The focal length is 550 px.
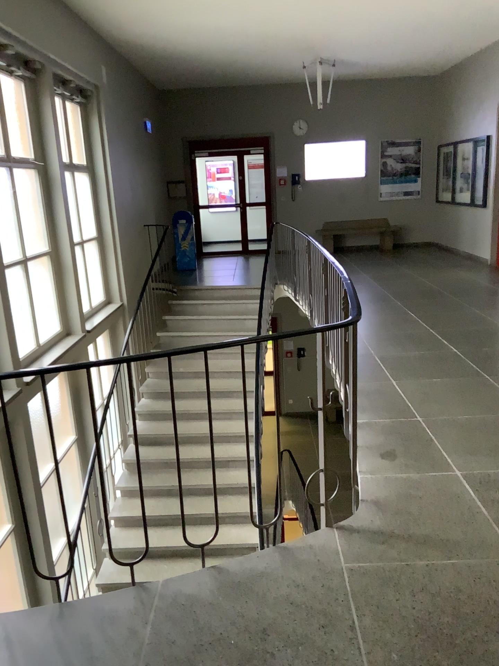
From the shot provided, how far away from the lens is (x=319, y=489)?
245 centimetres

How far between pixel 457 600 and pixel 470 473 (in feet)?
3.10

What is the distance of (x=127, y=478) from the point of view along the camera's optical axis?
2.08 metres

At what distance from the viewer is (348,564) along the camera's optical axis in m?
2.18

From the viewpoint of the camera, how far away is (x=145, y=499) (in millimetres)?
2109

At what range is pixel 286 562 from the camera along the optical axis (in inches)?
87.1

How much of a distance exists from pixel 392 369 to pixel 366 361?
26 cm

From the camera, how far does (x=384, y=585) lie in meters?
2.06

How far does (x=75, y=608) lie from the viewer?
201cm

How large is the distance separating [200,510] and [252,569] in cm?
31

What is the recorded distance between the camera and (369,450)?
3100 mm

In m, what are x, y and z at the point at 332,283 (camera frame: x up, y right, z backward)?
(0.31, 0.61, -4.01)

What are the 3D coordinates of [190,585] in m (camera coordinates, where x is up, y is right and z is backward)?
(-0.98, -0.22, -2.09)

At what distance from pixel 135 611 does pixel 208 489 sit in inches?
19.6

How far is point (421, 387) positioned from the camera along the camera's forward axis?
3.99 meters

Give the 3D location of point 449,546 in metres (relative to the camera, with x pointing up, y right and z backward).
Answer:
(-0.90, 0.82, -2.25)
